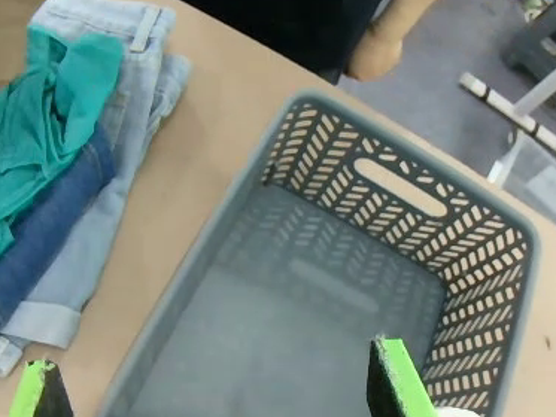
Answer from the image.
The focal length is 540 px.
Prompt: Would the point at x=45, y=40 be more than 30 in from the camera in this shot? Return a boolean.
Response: False

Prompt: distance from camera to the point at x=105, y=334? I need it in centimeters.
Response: 39.0 cm.

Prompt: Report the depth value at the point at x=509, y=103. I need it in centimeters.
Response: 186.3 cm.

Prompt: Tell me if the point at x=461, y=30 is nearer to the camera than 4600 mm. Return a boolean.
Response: True

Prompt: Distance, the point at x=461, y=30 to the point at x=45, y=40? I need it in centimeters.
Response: 198.4 cm.

